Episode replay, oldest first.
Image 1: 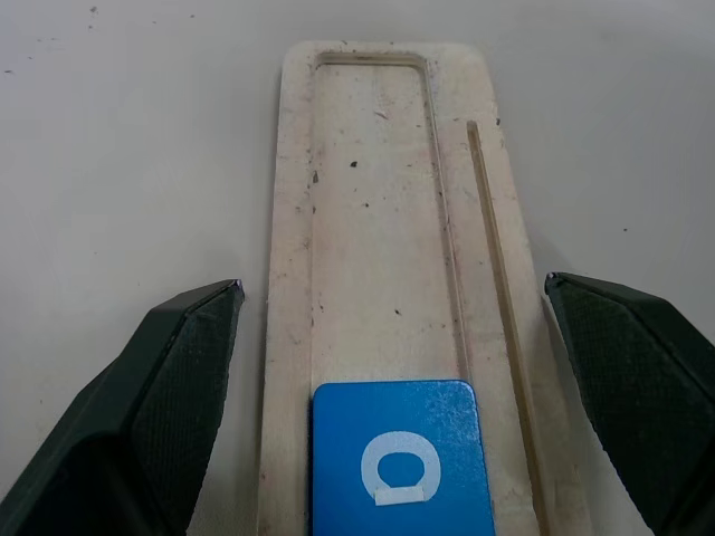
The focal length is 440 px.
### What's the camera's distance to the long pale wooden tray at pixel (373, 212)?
11.3 cm

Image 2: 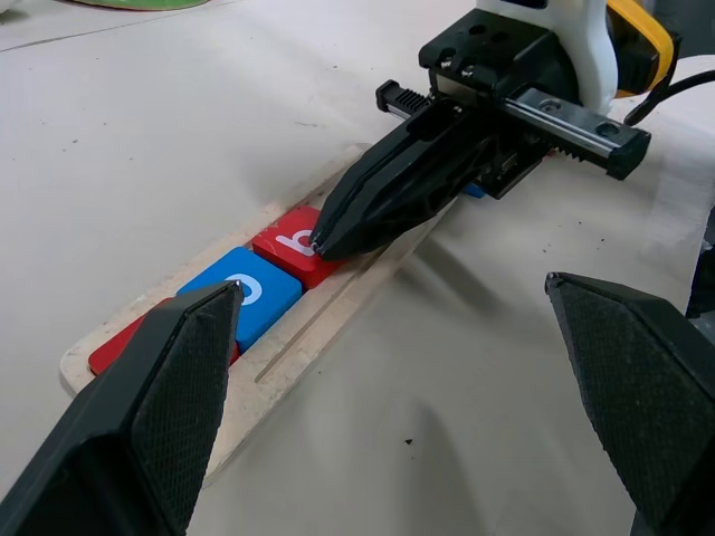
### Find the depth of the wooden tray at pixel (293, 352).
14.3 cm

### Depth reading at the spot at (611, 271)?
19.1 cm

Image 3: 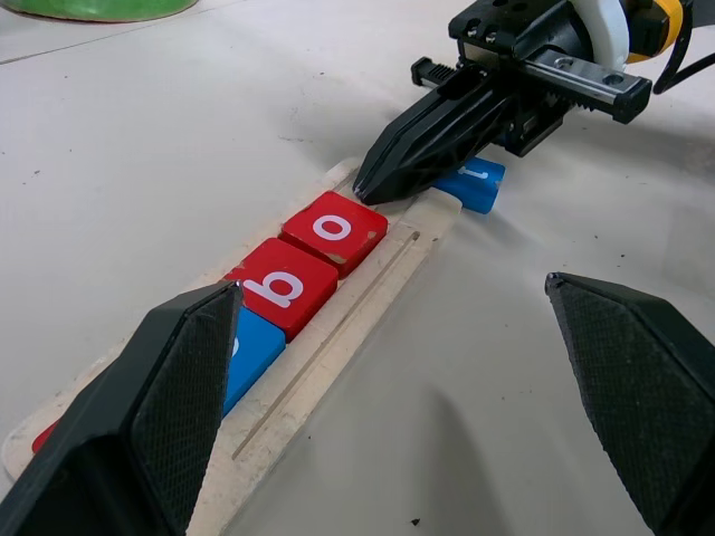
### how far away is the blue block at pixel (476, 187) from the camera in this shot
19.8 cm

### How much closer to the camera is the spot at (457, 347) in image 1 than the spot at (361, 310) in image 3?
5.5 cm

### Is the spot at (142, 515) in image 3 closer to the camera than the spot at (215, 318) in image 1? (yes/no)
yes

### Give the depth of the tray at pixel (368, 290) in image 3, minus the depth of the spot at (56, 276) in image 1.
5.8 cm

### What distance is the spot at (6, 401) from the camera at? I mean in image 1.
9.0 cm

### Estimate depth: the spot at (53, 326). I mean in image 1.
9.7 cm

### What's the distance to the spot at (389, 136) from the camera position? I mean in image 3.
18.9 cm

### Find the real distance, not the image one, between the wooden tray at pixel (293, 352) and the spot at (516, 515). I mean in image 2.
8.0 cm

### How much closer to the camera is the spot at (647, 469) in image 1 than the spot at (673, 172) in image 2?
18.7 cm

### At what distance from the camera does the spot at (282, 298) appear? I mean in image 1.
10.0 cm

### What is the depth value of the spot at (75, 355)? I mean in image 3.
13.5 cm

